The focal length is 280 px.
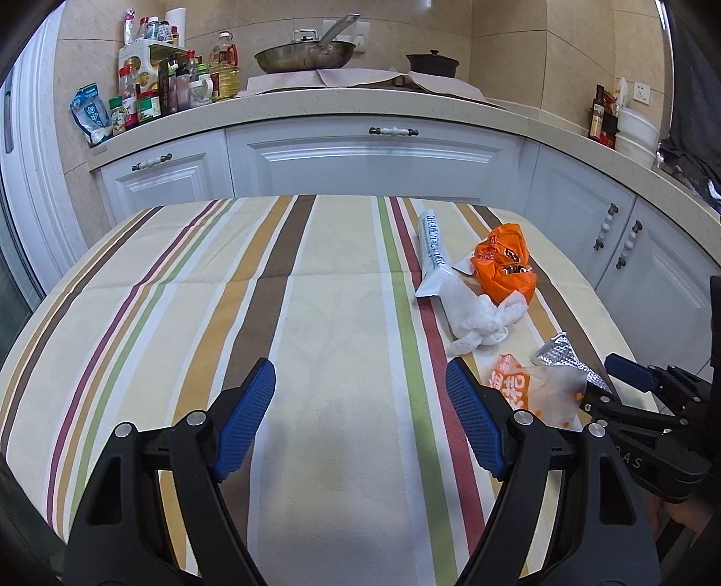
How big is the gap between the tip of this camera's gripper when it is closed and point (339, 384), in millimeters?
53

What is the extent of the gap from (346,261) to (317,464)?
19.6 cm

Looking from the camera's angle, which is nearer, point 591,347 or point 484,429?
point 484,429

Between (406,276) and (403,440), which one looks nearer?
(403,440)

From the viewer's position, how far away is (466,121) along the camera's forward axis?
1.850ft

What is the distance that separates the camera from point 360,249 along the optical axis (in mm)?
299

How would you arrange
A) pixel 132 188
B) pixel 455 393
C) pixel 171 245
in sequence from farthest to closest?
pixel 132 188 > pixel 171 245 > pixel 455 393

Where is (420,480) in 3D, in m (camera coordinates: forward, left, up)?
(0.125, -0.032, -0.104)

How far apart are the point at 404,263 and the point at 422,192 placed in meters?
0.489

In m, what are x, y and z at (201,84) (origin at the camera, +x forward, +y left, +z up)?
(0.496, 0.432, 0.558)

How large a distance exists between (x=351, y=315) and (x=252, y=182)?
53.3 cm

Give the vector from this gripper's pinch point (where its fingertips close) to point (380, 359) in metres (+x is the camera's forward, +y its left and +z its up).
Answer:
(0.060, -0.013, -0.013)

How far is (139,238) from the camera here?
12.95 inches

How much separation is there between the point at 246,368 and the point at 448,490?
0.500ft

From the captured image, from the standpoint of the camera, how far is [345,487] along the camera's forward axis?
12.2 cm

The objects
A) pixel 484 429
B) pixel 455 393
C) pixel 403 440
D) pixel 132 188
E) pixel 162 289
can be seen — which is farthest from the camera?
pixel 132 188

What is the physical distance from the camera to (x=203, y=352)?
18.5cm

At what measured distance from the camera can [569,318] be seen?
0.221m

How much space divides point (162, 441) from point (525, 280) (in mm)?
256

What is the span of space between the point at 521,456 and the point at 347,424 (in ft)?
0.381

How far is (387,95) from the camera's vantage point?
1.654 feet

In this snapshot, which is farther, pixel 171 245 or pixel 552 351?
pixel 171 245

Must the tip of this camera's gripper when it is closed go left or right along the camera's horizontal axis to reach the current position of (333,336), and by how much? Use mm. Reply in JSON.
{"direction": "left", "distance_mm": 21}

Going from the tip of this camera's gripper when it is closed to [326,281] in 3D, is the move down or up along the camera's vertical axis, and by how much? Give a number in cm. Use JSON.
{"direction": "up", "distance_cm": 4.4}

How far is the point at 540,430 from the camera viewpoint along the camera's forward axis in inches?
2.48

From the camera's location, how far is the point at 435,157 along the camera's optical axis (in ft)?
2.093

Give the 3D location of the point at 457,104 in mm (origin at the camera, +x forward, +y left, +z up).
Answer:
(531, -229, 450)
